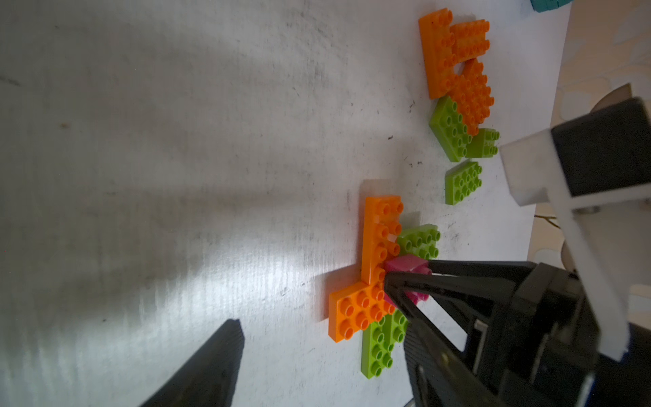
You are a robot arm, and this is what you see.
In the wrist camera image, the vertical offset of the lime-green studded plastic brick at (x=448, y=128) from the gripper's pointing line is 4.7 cm up.
The lime-green studded plastic brick at (x=448, y=128) lies ahead of the gripper tips, along the gripper axis, by 17.3 cm.
Lining my fingers up with the lime-green studded plastic brick at (x=448, y=128) takes a sideways move of 12.6 cm right.
